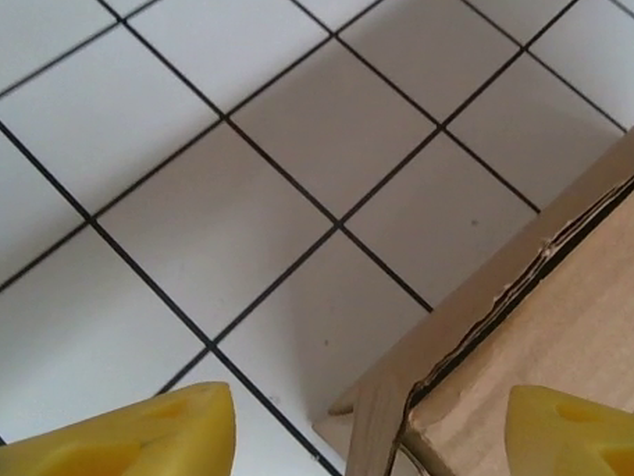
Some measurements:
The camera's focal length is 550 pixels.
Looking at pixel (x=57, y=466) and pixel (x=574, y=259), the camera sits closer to pixel (x=57, y=466).
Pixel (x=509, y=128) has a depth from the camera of 36.4 cm.
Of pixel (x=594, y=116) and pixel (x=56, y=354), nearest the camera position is pixel (x=56, y=354).
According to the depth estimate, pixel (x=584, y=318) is 15.4 cm from the camera.
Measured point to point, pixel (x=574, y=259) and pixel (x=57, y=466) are 13.9 cm apart.
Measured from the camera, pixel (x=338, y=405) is 29.0 cm away.
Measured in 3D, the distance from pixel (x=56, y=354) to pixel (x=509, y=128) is 30.5 cm.
